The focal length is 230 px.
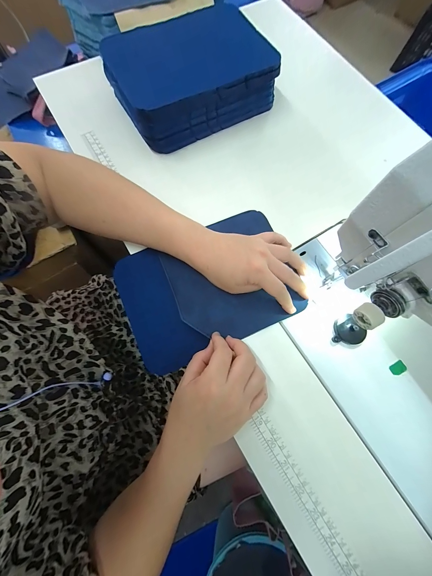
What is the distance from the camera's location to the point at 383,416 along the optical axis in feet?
0.90

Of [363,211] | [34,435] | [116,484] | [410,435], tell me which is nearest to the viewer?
[363,211]

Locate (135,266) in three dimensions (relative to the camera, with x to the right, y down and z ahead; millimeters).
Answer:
(-103, -28, 299)

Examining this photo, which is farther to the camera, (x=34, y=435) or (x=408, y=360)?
(x=408, y=360)

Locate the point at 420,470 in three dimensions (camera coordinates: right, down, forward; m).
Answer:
(0.227, 0.203, 0.258)

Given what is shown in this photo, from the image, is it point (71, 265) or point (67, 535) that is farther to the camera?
point (71, 265)

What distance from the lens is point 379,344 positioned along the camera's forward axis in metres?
0.29

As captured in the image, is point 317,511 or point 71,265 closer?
point 317,511

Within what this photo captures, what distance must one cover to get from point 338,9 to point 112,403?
2944 mm

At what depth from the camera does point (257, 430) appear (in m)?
0.26

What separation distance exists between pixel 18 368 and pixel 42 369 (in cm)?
4.3

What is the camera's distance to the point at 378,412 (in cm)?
27.5

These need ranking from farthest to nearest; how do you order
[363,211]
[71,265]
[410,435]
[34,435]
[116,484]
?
[71,265] > [116,484] > [410,435] > [34,435] > [363,211]

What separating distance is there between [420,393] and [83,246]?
74.1cm

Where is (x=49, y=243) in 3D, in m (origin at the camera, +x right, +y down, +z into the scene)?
(-0.415, -0.111, 0.578)

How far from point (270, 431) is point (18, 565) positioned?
0.26 metres

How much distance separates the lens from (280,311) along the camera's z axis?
295mm

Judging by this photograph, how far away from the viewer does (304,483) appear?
0.817ft

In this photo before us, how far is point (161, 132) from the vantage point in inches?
13.56

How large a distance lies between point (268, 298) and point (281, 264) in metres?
0.05

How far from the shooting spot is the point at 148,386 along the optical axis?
41.3 centimetres

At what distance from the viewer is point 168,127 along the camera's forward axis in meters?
0.34

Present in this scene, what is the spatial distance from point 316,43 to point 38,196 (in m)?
0.59
